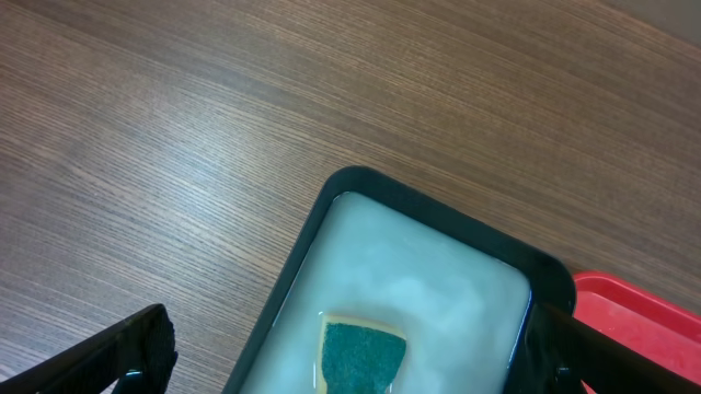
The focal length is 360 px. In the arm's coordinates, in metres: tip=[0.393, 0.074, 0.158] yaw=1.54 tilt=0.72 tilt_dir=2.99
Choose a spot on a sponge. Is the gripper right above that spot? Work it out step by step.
Sponge: pixel (362, 344)
Spot straight below the gripper: (324, 303)
Error right in the image ~ 0.024 m
Error up in the image ~ -0.023 m
Image right, in the arm's axes = (cos(yaw), sin(yaw)) = (cos(1.54), sin(1.54)) = (0.031, 1.000)
Image up, in the arm's axes = (-sin(yaw), cos(yaw)) = (-1.000, 0.031)
Move = error right * image right + error up * image up = 0.024 * (0.031, 1.000) + (-0.023) * (-1.000, 0.031) = (0.024, 0.023) m
New position = tip + move = (0.393, 0.074) + (0.024, 0.023) = (0.417, 0.097) m
Distance to move = sqrt(0.024**2 + 0.023**2) = 0.033 m
Lined up (within 0.02 m)? 0.033 >= 0.02, so no
